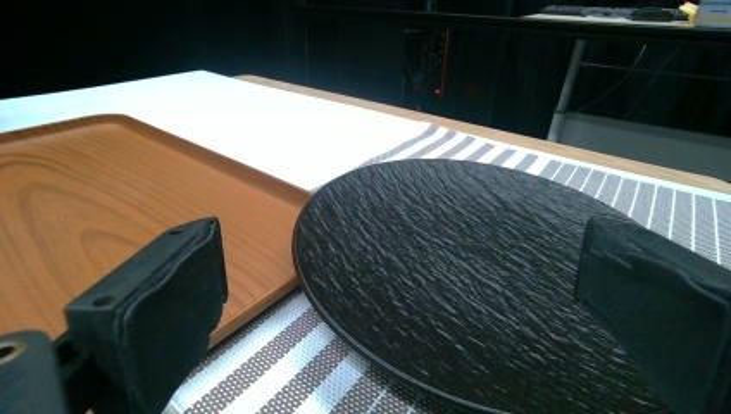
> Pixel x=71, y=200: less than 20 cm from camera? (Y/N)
N.
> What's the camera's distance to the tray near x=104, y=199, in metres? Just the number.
0.281
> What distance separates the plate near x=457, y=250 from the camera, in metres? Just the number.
0.220
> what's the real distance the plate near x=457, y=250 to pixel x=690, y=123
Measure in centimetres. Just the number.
145.9
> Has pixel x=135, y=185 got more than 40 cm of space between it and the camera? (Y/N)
N.
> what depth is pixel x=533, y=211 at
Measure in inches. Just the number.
10.1
